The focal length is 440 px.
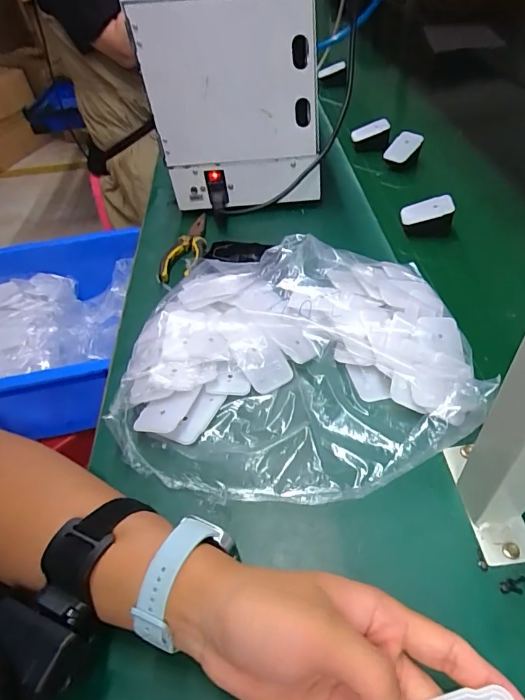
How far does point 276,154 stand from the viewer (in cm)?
62.2

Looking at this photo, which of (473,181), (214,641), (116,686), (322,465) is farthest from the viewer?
(473,181)

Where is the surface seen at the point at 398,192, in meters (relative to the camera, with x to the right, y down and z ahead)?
(0.243, -0.277, 0.769)

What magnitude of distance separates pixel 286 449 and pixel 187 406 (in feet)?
0.347

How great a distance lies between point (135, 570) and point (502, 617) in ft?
0.786

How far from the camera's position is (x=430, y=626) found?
205mm

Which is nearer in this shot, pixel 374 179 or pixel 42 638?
pixel 42 638

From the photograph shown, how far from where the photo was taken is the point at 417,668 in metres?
0.204

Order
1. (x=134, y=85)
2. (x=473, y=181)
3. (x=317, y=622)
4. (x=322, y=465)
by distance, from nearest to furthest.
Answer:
(x=317, y=622)
(x=322, y=465)
(x=473, y=181)
(x=134, y=85)

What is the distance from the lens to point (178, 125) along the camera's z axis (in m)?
0.603

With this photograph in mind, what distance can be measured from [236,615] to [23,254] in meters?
0.906

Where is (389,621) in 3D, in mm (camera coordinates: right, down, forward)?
(63, 134, 203)

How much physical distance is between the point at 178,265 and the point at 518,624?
0.502 metres

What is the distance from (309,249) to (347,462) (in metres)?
0.234

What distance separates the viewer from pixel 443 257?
0.616 metres

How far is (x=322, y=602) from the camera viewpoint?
201 mm

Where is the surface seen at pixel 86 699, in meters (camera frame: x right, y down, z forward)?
(-0.109, 0.219, 0.274)

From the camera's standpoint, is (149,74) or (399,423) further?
(149,74)

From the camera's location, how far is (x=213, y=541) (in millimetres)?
264

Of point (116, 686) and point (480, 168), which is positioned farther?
point (480, 168)

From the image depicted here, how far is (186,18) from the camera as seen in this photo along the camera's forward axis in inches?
20.20

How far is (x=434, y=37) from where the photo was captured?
49.26 inches

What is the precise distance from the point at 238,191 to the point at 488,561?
1.852ft
